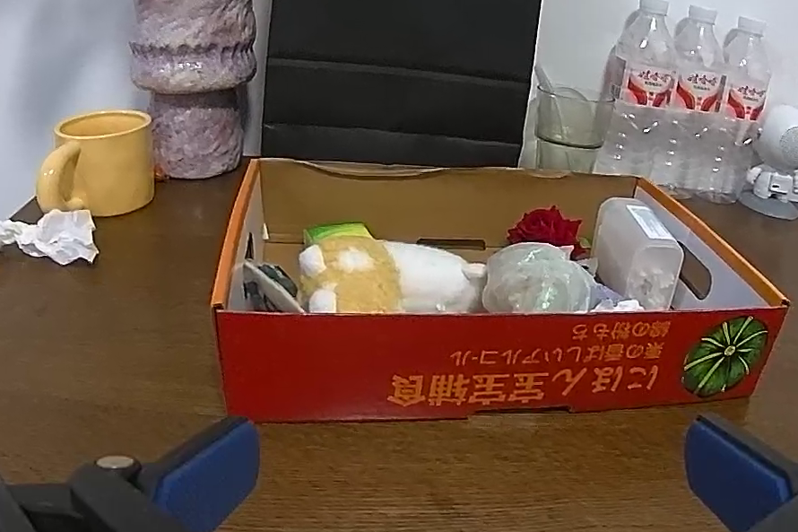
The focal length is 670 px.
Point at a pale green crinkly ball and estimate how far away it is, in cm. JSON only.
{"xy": [534, 279], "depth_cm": 38.6}
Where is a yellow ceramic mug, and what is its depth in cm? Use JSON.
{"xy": [106, 161], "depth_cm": 51.3}
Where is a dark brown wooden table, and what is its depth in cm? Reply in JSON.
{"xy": [29, 373], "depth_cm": 33.2}
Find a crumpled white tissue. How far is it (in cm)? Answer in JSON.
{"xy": [39, 236], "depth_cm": 45.3}
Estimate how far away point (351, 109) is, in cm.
61.8
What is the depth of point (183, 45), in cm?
55.9
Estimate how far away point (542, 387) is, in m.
0.358
